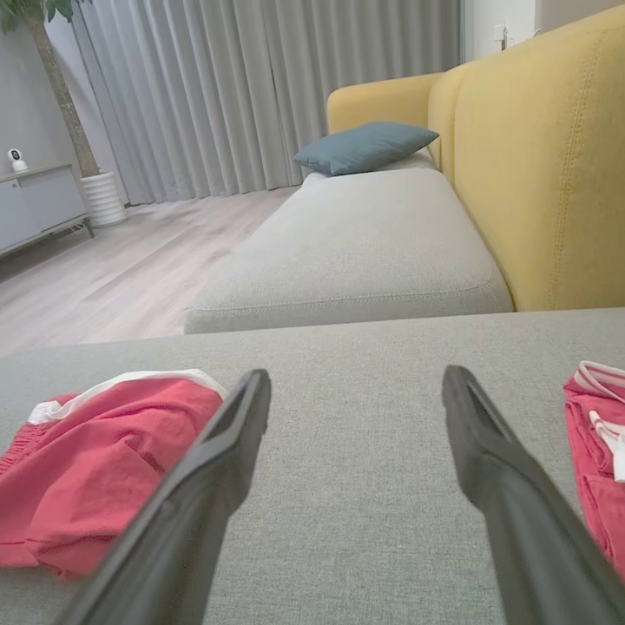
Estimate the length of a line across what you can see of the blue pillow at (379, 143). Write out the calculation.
Physical size ≈ 51.0 cm
Edge pixels: (306, 166), (427, 129)
Size in the image = sqrt((427 - 306)^2 + (166 - 129)^2) = 127 px
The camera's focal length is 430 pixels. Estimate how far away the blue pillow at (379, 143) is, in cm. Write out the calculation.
Depth = focal length * physical size / size in the image = 430 * 51.0 / 127 = 172.7 cm
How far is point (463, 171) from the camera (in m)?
1.258
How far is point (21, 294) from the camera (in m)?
2.044
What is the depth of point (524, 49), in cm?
74.7
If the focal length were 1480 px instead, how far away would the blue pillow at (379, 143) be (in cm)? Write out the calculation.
Depth = focal length * physical size / size in the image = 1480 * 51.0 / 127 = 594.3 cm
